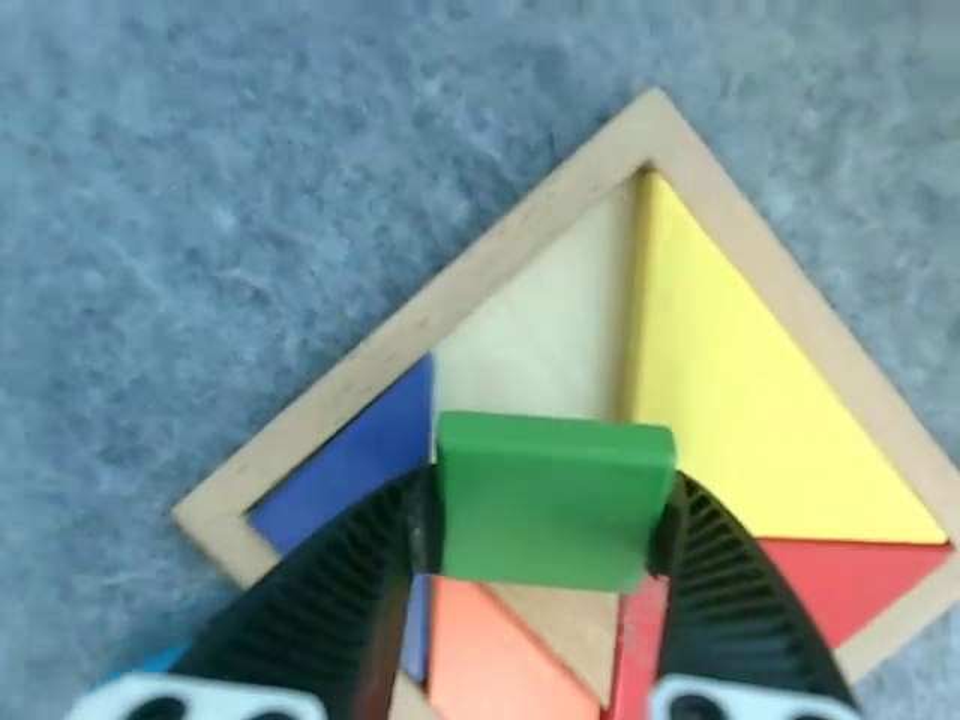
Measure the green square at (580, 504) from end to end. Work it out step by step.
Real size ≈ 3.5 cm
Edges: (442, 493), (662, 511)
Apparent size = √((662 - 442)² + (511 - 493)²) = 221 px
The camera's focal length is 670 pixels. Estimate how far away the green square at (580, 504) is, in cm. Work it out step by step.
Depth = focal length · real size / apparent size = 670 · 3.5 / 221 = 10.6 cm
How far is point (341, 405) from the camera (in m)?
0.125
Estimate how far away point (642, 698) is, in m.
0.138
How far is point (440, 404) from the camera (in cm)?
13.4
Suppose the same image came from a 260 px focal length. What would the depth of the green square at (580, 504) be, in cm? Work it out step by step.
Depth = focal length · real size / apparent size = 260 · 3.5 / 221 = 4.1 cm
